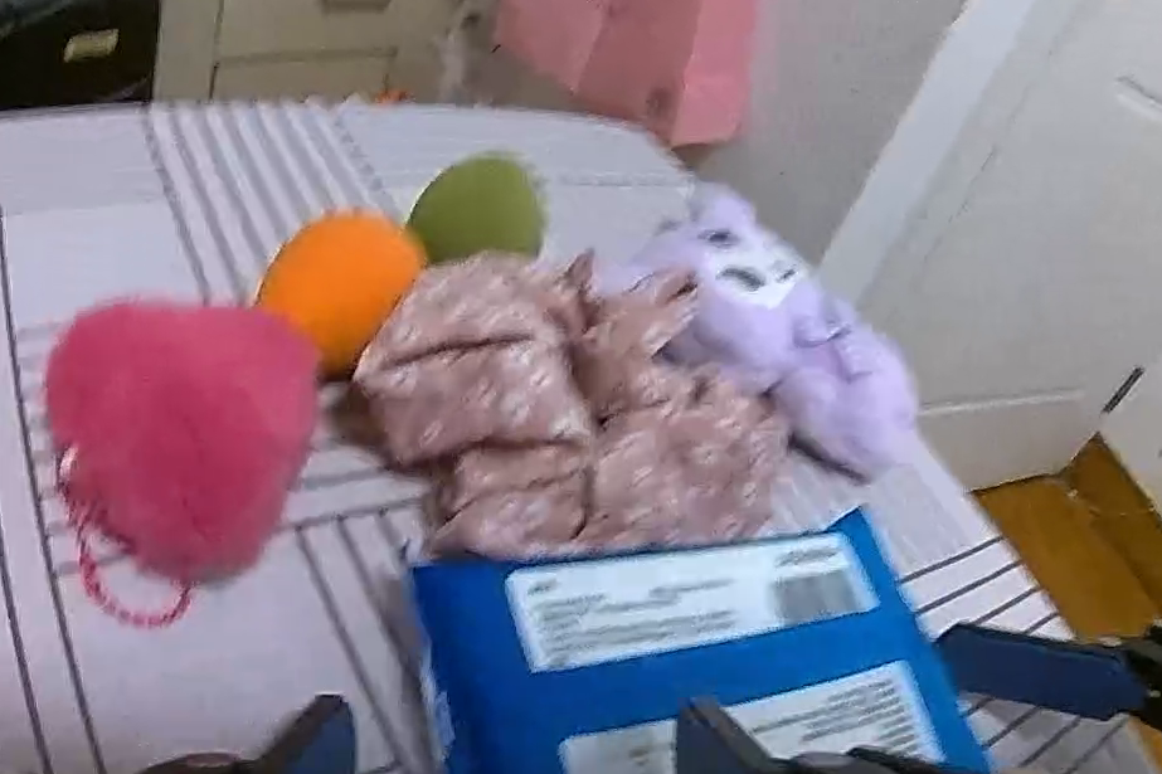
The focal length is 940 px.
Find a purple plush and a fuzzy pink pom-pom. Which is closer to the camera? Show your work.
Purple plush: pixel (800, 326), depth ~ 25.5 cm
Fuzzy pink pom-pom: pixel (183, 433), depth ~ 16.9 cm
Compare the depths: 16.9 < 25.5
Answer: fuzzy pink pom-pom
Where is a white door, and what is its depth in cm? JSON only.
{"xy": [1127, 100], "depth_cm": 73.1}
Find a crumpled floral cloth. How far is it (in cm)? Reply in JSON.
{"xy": [573, 402], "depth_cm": 19.6}
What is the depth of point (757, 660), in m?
0.189
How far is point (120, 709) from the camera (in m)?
0.161
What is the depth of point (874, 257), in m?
0.788
